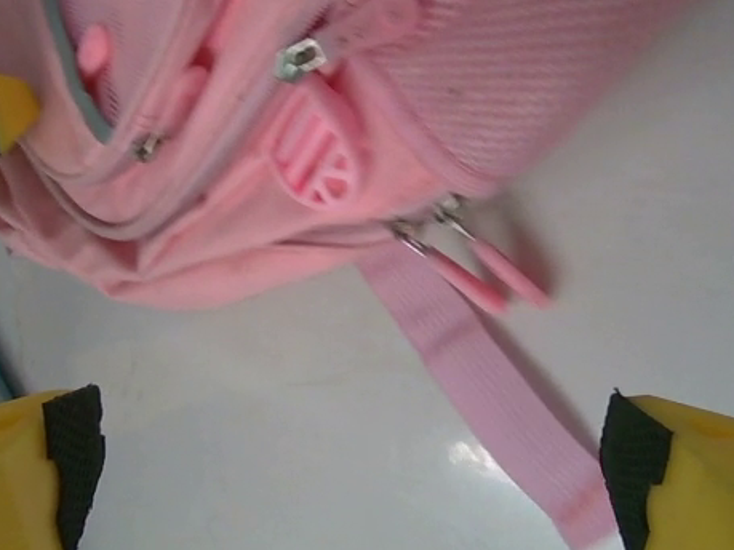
depth to the bag at (x=299, y=31): 17.2 cm
left-right and up-down from the tool axis to the bag at (x=299, y=31): left 1.4 cm; up 3.6 cm
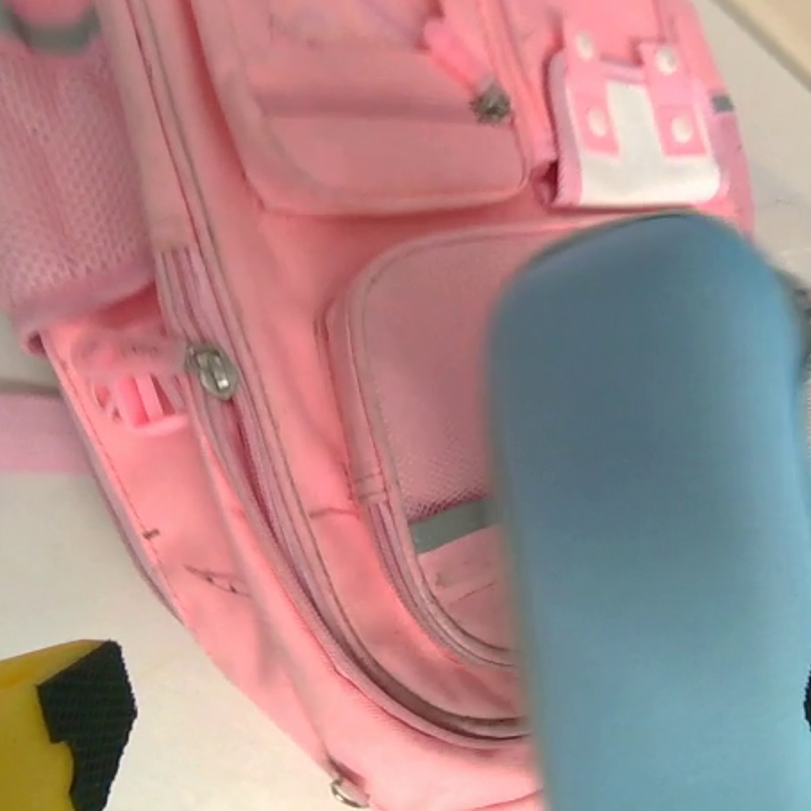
depth to the bag at (x=252, y=208): 19.8 cm
left-right and up-down from the tool axis to the bag at (x=252, y=208): left 6.1 cm; up 3.9 cm
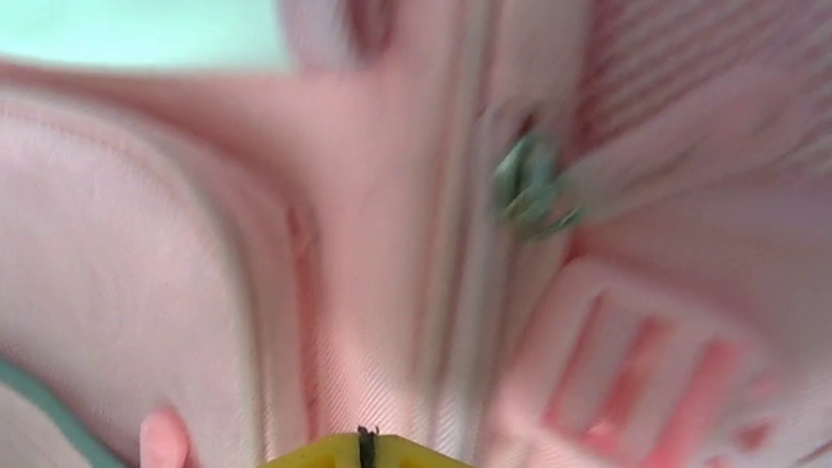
depth to the bag at (x=519, y=239): 10.3 cm
left-right and up-down from the tool axis to the bag at (x=519, y=239): right 2.7 cm; up 2.9 cm
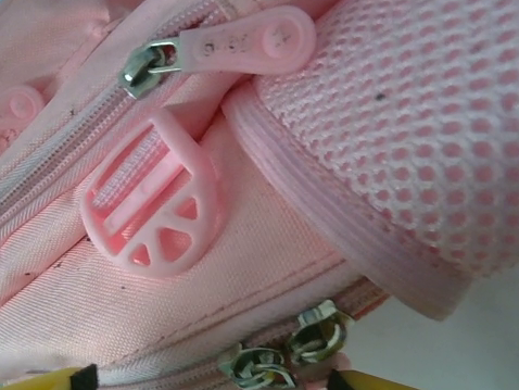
depth to the bag at (x=178, y=219): 10.8 cm
left-right and up-down from the tool axis to the pink plastic strap buckle at (x=115, y=225): left 2.6 cm; up 2.3 cm
